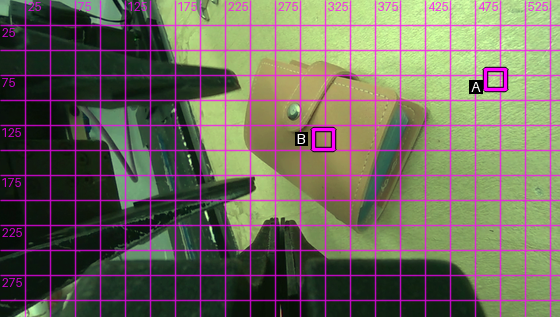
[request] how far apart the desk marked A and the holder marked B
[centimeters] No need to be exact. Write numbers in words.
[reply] Eight centimetres.
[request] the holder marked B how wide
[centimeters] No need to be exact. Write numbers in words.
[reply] Seven centimetres.
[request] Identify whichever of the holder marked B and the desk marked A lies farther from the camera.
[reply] The holder.
